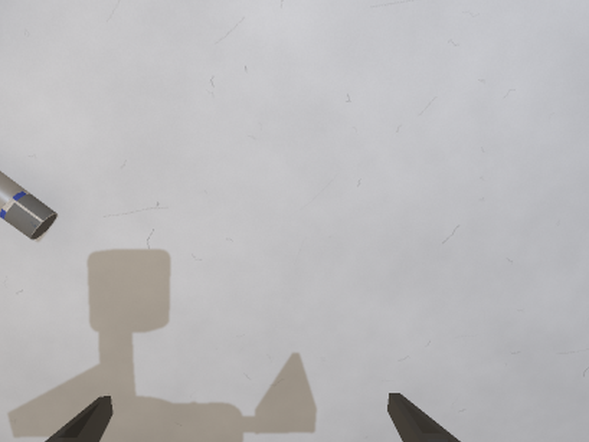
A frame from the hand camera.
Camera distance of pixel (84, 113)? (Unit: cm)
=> 18 centimetres
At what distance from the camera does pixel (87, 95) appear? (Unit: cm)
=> 17 centimetres
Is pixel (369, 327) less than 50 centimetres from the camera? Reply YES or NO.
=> YES
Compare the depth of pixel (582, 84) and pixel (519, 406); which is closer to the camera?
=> pixel (582, 84)
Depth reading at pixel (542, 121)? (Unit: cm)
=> 21 centimetres
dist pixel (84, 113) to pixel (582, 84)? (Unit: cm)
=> 25 centimetres
